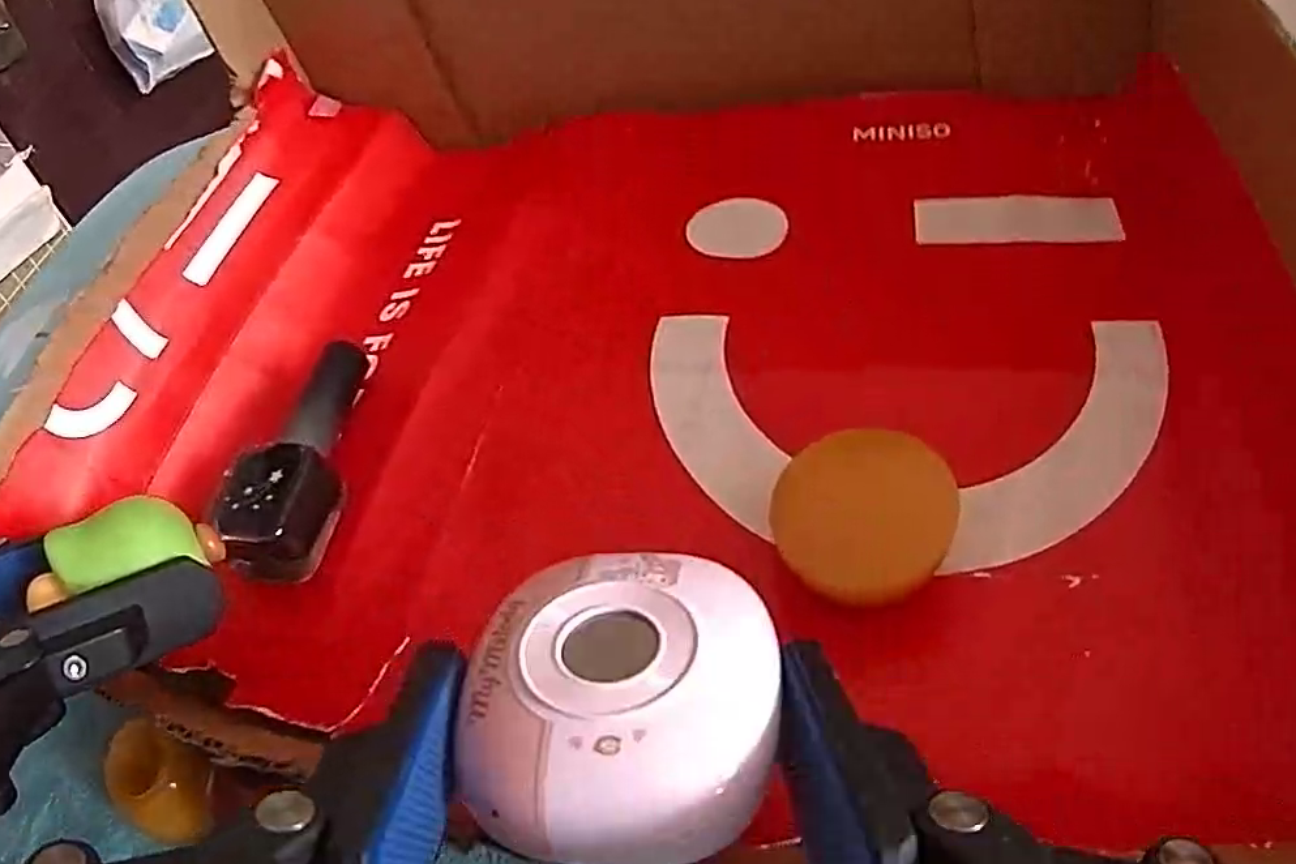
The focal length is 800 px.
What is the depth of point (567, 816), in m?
0.09
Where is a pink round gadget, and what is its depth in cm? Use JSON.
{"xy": [616, 727], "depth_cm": 9.6}
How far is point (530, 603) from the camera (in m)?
0.11
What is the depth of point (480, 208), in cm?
29.5
